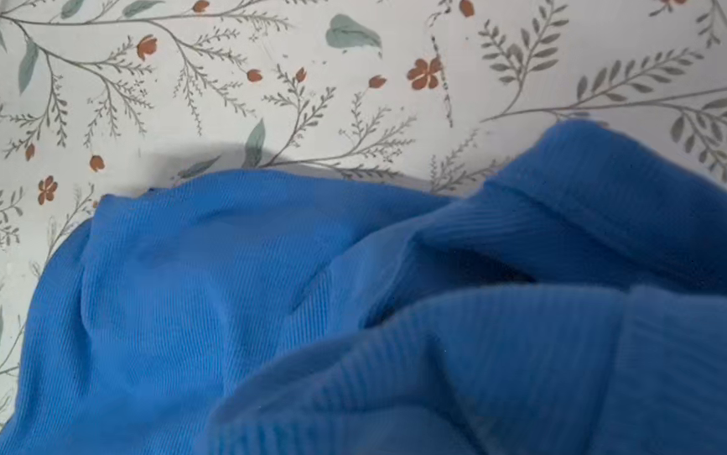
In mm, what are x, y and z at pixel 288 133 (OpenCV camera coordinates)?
(-41, -47, 291)

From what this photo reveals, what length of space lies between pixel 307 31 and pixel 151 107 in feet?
0.335

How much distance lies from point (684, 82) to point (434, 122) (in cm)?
9.9

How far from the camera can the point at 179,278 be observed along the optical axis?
25.3 centimetres

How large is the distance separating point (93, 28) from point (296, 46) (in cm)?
14.9

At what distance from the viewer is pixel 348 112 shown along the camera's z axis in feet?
0.938

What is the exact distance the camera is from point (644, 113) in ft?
0.845

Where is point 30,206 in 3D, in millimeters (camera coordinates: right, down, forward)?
(-209, -12, 322)

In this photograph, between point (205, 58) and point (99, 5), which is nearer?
point (205, 58)

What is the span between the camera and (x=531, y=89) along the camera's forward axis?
26.9 centimetres

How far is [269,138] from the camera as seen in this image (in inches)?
11.55

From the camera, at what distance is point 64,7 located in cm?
34.5

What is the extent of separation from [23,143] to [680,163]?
357 millimetres

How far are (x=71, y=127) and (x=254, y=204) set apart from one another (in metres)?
0.150

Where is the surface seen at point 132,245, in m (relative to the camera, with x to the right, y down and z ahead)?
(-0.117, 0.009, 0.270)

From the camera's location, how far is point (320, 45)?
0.296m

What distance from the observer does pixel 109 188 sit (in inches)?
12.24

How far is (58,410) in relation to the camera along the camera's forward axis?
0.278 metres

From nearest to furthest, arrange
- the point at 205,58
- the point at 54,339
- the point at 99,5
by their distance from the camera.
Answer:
the point at 54,339 < the point at 205,58 < the point at 99,5

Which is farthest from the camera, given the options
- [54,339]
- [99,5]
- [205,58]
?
[99,5]

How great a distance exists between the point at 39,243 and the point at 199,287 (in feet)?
0.460

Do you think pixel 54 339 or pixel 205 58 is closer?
pixel 54 339
